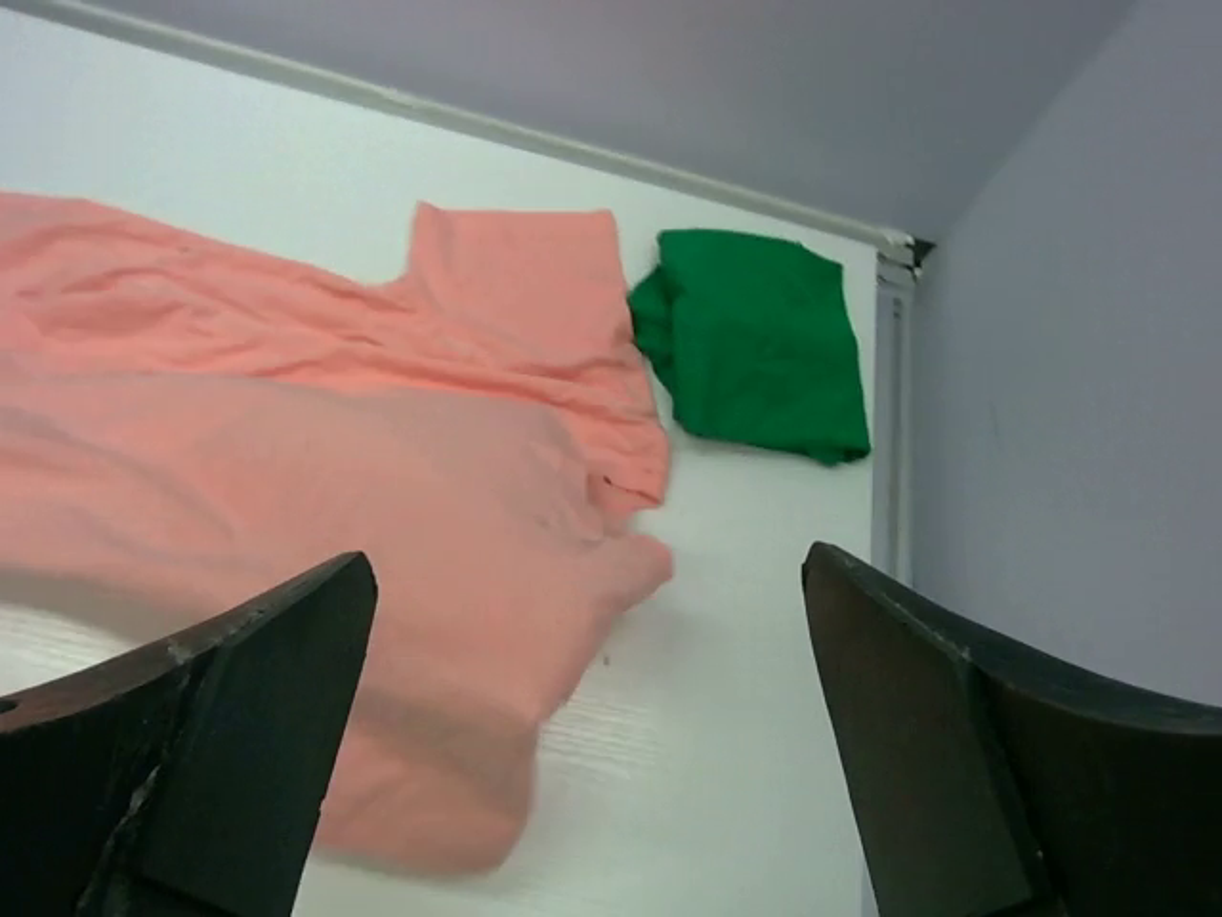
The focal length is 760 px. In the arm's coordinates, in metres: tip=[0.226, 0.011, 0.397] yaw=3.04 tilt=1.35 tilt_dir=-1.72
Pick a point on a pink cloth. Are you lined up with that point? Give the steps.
Pink cloth: at (226, 415)
Going straight down, the gripper lands at: (511, 761)
Error right in the image ≈ -0.191 m
Error up in the image ≈ 0.195 m
Image right, in the arm's axes = (cos(yaw), sin(yaw)) = (cos(3.04), sin(3.04)) = (-0.995, 0.101)
Image up, in the arm's axes = (-sin(yaw), cos(yaw)) = (-0.101, -0.995)
Move = error right × image right + error up × image up = -0.191 × (-0.995, 0.101) + 0.195 × (-0.101, -0.995) = (0.170, -0.213) m
Target = tip + move = (0.226, 0.011) + (0.170, -0.213) = (0.396, -0.202) m
Distance to move = √(0.170² + (-0.213)²) = 0.273 m
Lined up (within 0.02 m)? 0.273 ≥ 0.02, so no
